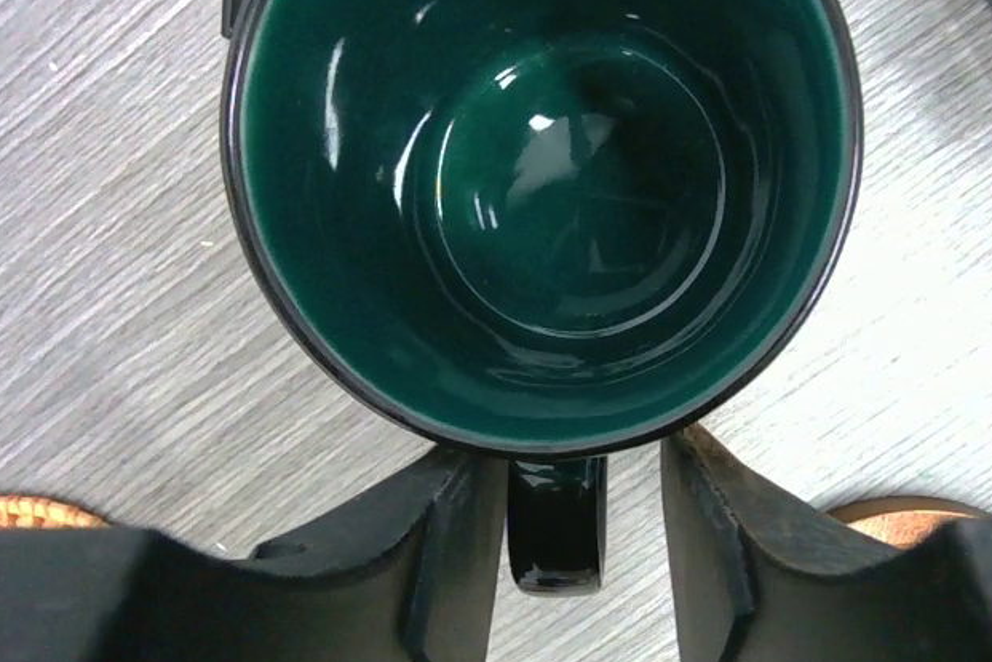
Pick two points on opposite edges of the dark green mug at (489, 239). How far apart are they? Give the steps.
True size: about 8.7 cm
Edge pixels: (242, 239), (841, 239)
Size in the image = 841 - 242 = 599 px
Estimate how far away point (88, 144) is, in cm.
19.0
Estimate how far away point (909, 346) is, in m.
0.186
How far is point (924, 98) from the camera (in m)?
0.179
